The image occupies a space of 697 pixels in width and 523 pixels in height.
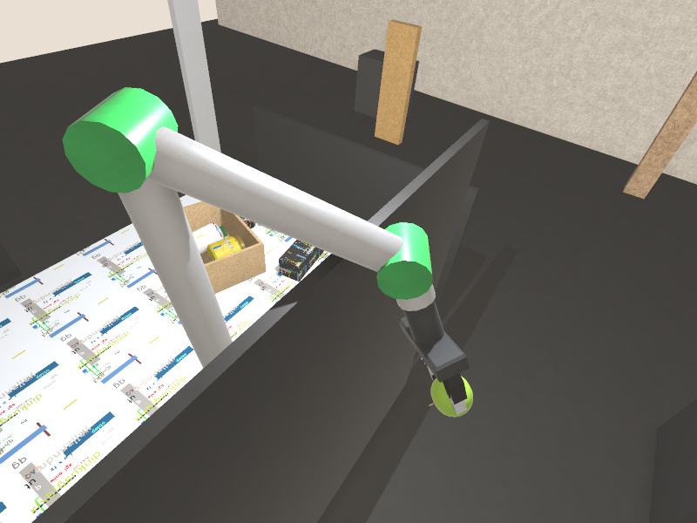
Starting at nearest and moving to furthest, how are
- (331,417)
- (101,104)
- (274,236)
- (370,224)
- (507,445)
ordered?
(101,104)
(370,224)
(331,417)
(274,236)
(507,445)

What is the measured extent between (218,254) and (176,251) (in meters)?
0.765

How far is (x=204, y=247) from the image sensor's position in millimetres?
1281

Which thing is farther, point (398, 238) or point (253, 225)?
point (253, 225)

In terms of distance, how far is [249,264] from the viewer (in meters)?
1.240

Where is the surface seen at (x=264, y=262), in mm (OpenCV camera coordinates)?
(-265, 4, 1276)

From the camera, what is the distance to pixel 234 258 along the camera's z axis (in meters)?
1.187

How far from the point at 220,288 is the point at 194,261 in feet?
2.398

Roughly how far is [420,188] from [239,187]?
0.377 metres

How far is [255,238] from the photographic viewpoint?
1238mm

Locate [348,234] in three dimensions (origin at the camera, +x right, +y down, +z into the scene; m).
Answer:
(0.001, -0.034, 0.514)

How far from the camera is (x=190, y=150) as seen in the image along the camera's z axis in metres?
0.424

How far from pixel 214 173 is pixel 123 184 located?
0.292ft

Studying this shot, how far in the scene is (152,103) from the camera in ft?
1.375

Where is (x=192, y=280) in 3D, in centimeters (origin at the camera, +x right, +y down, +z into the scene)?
(-20.4, 2.5, 53.1)

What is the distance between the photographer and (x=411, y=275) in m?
0.551

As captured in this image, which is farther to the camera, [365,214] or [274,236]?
[365,214]

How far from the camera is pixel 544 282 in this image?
2.290m

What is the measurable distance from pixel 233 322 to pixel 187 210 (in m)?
0.439

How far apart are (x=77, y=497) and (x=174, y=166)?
0.306 metres

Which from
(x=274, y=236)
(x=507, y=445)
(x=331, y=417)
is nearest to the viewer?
(x=331, y=417)

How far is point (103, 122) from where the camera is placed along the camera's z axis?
1.198ft
